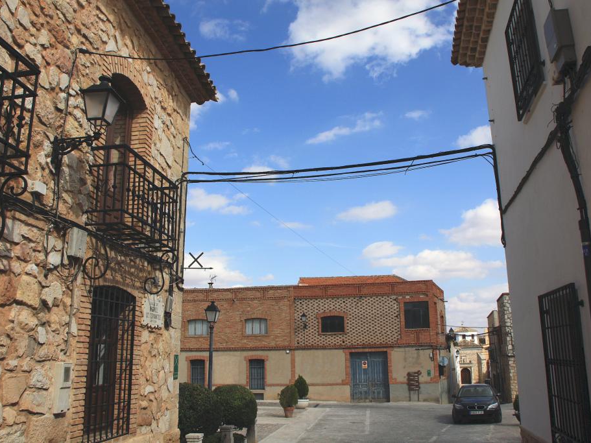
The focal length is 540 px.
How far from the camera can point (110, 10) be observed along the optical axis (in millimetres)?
6539

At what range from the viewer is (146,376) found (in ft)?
22.7

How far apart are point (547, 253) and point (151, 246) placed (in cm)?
455

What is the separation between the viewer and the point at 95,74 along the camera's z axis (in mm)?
6066

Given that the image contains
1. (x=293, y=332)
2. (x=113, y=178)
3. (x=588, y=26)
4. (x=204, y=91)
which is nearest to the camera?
(x=588, y=26)

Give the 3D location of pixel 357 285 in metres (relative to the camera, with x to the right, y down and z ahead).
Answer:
(3.45, 3.56, 29.87)

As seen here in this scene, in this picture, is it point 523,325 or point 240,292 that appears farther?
point 240,292

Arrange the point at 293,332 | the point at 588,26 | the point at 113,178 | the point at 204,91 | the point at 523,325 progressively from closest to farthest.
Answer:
the point at 588,26
the point at 113,178
the point at 523,325
the point at 204,91
the point at 293,332

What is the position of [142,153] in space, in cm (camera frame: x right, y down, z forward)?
(-202, -90, 711)

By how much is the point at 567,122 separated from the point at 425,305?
25079mm

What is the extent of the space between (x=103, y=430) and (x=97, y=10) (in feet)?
15.8

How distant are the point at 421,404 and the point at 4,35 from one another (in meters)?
25.9

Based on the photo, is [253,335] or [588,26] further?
[253,335]

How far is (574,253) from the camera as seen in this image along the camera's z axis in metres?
4.86

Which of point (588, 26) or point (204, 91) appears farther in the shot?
point (204, 91)

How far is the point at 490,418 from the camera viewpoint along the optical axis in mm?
17121

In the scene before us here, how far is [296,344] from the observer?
2958cm

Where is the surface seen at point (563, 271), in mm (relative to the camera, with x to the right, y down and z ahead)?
(2586, 483, 5208)

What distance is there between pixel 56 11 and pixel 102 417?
436 centimetres

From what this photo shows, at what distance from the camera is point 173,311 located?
7879mm

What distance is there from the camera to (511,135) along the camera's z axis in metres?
7.14

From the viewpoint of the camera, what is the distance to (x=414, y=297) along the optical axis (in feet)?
95.2

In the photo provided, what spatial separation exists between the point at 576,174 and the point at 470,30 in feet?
14.9
